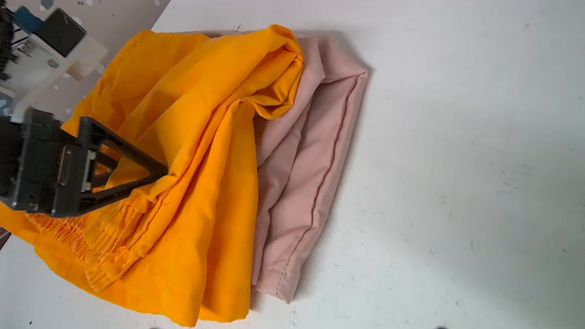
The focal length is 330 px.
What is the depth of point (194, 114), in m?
0.27
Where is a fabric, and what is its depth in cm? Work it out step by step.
Position in the image: (303, 140)
Edge pixels: (256, 288), (334, 41)
Apparent size = sqrt((334 - 256)^2 + (288 - 41)^2) = 259 px
True size ≈ 22.0 cm
Depth = focal length * true size / apparent size = 330 * 22.0 / 259 = 28.0 cm
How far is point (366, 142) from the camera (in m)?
0.28
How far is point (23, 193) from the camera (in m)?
0.22
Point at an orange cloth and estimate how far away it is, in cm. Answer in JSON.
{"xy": [159, 253], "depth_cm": 25.8}
